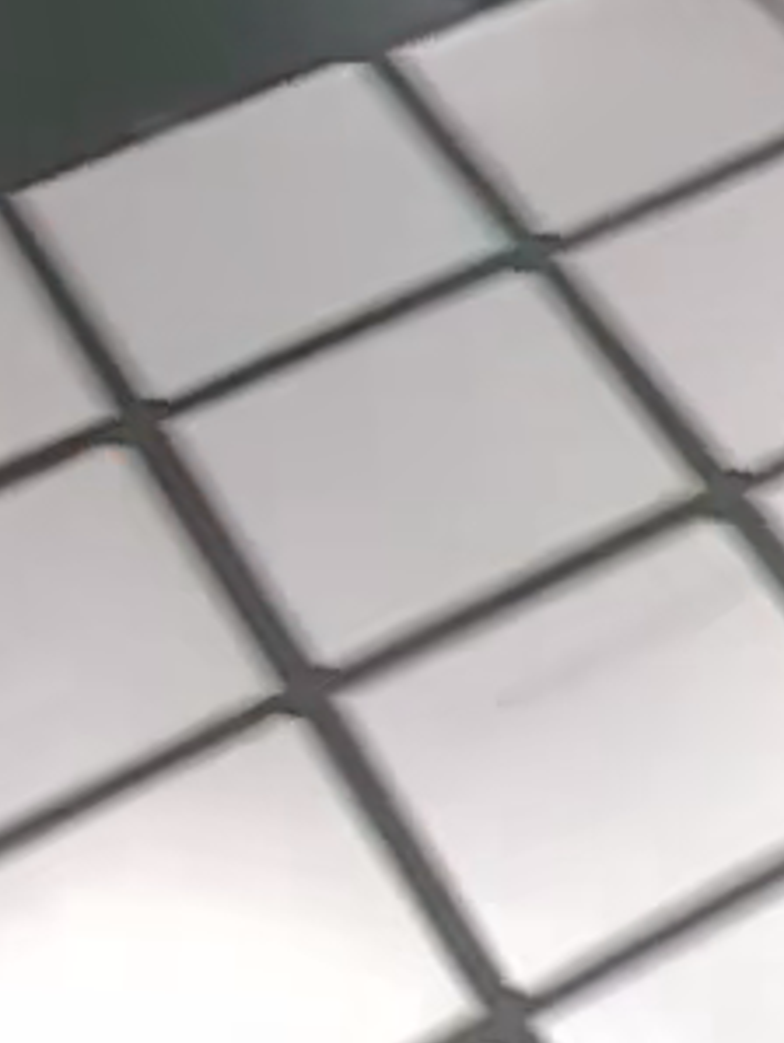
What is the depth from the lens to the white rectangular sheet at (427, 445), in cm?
47.4
